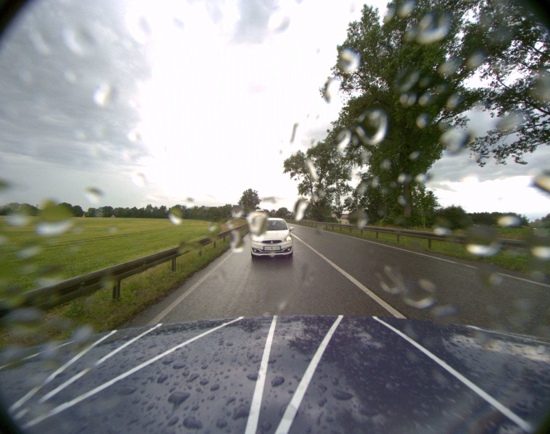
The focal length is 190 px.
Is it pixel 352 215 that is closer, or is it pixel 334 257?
pixel 334 257

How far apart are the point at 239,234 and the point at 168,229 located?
1410 inches

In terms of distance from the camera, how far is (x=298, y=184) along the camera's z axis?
178 feet

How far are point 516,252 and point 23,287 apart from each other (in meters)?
17.1

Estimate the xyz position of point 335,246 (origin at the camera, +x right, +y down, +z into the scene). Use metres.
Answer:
(3.13, 1.45, 10.13)

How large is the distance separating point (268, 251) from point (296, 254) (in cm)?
205

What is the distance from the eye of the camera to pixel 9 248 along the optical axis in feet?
57.9

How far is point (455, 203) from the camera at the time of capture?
38779 millimetres

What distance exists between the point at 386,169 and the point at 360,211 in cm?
2385

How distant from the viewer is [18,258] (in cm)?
1384

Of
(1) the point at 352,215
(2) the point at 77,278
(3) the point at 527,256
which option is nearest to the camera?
(3) the point at 527,256

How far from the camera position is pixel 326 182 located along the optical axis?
171 ft

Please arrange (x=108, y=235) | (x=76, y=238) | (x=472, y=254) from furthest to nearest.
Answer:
(x=108, y=235) > (x=76, y=238) > (x=472, y=254)

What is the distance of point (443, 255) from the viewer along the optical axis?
7438mm

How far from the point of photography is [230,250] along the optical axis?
9.96 meters

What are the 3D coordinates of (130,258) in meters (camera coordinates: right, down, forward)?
(-10.39, 2.76, 13.76)

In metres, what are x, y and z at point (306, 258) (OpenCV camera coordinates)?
(1.20, 1.54, 7.61)

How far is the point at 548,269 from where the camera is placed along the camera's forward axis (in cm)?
547

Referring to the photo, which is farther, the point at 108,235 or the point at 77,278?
the point at 108,235

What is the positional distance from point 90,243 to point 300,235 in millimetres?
23452

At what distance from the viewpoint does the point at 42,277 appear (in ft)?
31.2

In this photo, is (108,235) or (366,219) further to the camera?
(366,219)

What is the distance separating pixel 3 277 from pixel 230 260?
12005 millimetres
